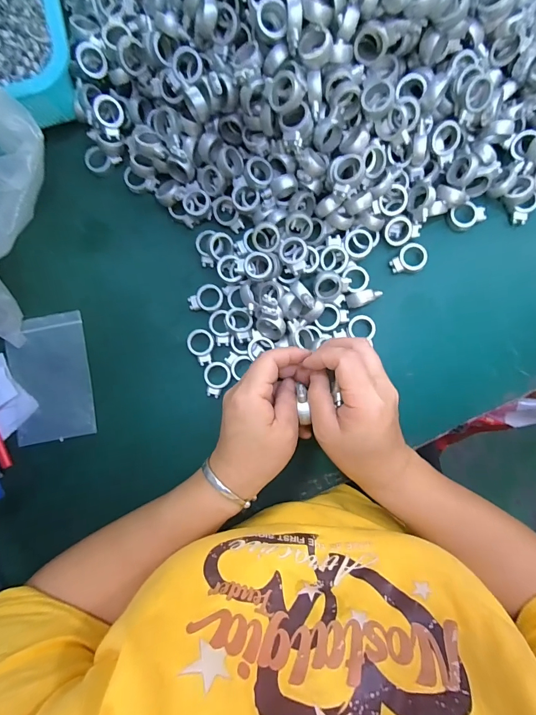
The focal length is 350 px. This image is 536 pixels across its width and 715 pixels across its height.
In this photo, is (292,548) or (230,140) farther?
(230,140)

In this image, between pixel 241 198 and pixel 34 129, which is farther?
pixel 241 198

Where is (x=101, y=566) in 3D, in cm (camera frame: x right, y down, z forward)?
(-12.3, 15.5, 25.3)

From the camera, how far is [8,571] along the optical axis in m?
0.35

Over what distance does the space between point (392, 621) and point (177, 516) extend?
0.16 m

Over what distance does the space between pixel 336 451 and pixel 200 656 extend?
0.15m

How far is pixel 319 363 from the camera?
0.27m

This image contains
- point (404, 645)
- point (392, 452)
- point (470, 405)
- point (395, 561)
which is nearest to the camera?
point (404, 645)

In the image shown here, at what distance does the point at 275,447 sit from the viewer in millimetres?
256

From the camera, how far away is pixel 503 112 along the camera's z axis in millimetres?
333

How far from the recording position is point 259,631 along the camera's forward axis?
18.9cm

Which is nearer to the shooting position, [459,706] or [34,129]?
[459,706]

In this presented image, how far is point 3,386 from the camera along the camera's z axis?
34.7cm

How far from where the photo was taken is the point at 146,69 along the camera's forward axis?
33.9 centimetres

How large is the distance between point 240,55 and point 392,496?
1.236ft

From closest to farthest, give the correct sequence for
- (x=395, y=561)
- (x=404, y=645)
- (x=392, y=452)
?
(x=404, y=645)
(x=395, y=561)
(x=392, y=452)

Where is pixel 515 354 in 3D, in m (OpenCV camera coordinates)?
(0.239, -0.002, 0.337)

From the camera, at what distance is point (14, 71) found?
0.36 metres

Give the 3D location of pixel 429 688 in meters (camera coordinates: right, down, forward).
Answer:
(0.077, 0.158, 0.158)

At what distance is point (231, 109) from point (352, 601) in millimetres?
394

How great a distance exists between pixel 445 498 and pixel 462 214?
26.4 cm

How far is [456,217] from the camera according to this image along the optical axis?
345 mm

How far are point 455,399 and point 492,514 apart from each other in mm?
104
